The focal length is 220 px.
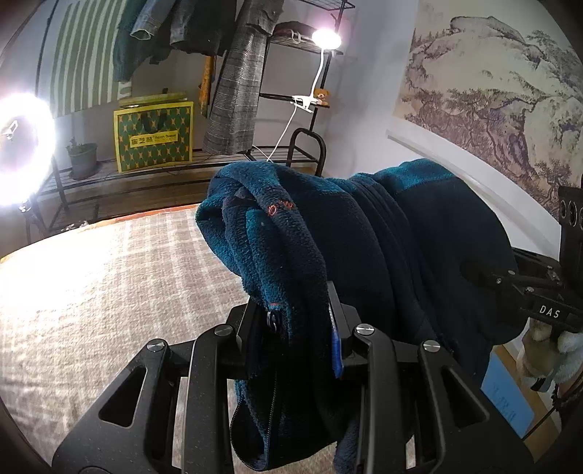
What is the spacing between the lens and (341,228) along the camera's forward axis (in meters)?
0.130

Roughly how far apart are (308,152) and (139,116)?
40.88 inches

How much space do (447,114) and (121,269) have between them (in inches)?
52.58

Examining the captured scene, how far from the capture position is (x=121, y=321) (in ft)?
0.776

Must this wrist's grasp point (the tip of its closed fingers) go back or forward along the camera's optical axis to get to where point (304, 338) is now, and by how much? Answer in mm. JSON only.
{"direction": "back", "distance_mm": 46}

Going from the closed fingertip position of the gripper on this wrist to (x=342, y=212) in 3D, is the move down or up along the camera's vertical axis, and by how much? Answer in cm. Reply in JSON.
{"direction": "up", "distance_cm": 4.7}

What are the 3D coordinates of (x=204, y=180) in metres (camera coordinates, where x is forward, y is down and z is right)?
(1.233, -0.310, -0.505)

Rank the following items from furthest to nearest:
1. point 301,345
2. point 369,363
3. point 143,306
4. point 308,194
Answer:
1. point 143,306
2. point 308,194
3. point 301,345
4. point 369,363

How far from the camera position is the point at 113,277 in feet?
0.947

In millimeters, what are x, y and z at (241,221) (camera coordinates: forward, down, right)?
(101, -5, -23)

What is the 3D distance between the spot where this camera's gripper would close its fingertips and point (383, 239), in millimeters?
72

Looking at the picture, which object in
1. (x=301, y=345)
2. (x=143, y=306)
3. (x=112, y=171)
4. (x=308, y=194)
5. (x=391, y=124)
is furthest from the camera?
(x=391, y=124)

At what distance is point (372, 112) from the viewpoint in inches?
46.41

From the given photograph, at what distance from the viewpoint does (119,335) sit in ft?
0.714

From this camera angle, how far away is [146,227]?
40.6cm

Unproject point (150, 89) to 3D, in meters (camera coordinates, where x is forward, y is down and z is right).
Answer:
(0.738, -0.675, -0.658)

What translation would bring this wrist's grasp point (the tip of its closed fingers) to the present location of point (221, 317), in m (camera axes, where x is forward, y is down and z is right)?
(0.163, 0.086, -0.098)

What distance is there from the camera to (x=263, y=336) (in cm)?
9.2

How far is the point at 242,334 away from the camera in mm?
78

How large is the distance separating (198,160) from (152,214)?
0.584 metres

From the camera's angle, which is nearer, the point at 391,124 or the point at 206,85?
the point at 206,85

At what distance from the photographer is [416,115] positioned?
0.936 m

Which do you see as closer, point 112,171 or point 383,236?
point 383,236

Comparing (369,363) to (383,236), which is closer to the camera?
(369,363)

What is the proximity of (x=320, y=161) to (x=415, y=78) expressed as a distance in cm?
75.5

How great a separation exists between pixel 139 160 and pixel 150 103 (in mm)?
244

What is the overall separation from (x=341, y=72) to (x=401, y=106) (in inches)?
22.92
